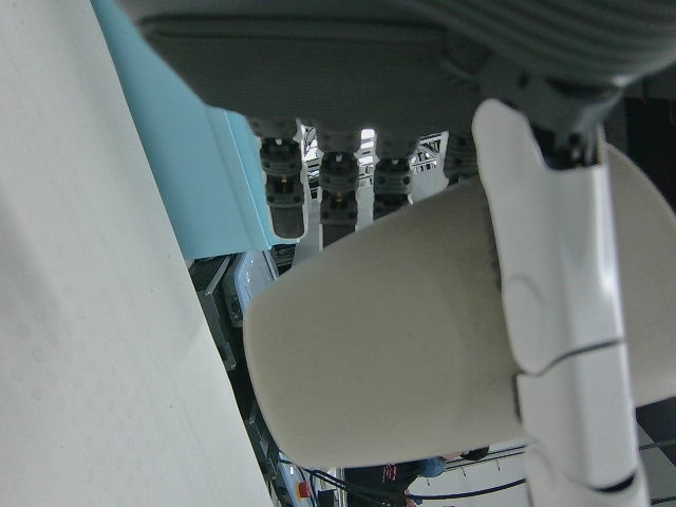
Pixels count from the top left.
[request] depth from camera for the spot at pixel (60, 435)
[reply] Maybe 27.9 centimeters.
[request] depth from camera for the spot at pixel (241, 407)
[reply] Maybe 69.5 centimeters.
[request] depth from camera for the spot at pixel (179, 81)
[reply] Maybe 46.8 centimeters.
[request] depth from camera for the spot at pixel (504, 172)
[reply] Maybe 8.0 centimeters.
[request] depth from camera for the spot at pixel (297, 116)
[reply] Maybe 9.1 centimeters.
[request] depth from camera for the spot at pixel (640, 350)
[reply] Maybe 10.1 centimeters.
